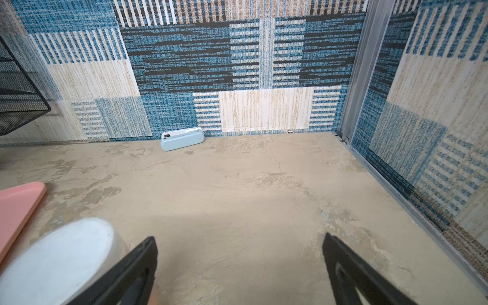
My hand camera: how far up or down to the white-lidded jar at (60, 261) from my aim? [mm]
12 millimetres down
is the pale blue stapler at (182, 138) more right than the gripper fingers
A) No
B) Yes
A
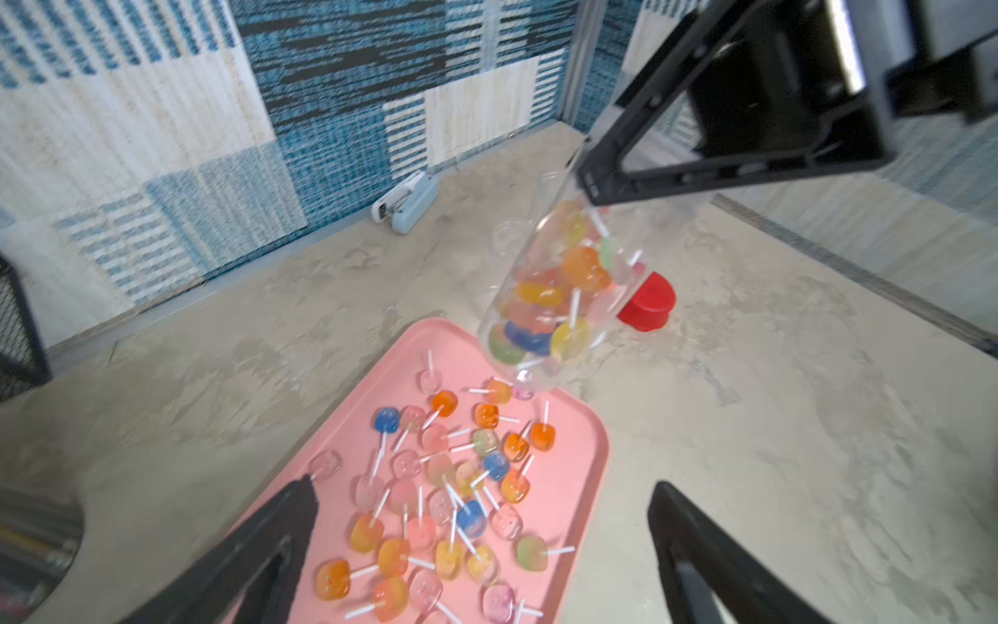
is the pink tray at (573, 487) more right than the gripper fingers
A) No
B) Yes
B
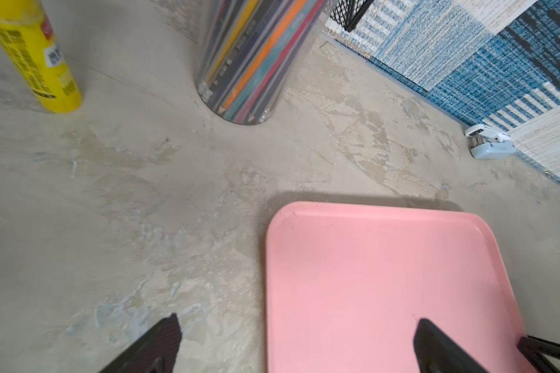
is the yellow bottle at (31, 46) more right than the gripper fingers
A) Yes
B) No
B
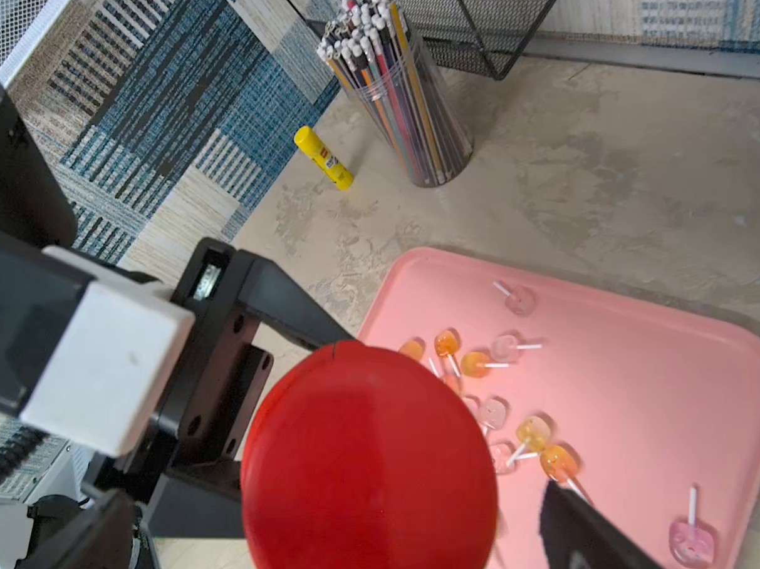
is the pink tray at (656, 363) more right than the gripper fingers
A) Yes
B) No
A
